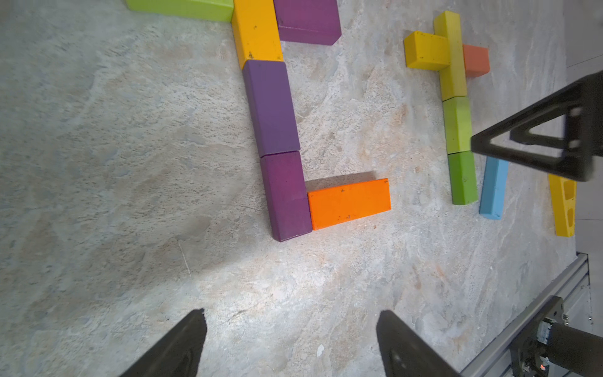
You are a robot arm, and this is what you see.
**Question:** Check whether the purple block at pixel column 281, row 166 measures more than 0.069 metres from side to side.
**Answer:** no

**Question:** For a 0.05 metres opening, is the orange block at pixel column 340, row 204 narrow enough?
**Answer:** yes

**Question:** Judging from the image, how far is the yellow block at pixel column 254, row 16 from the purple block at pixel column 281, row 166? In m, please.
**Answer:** 0.094 metres

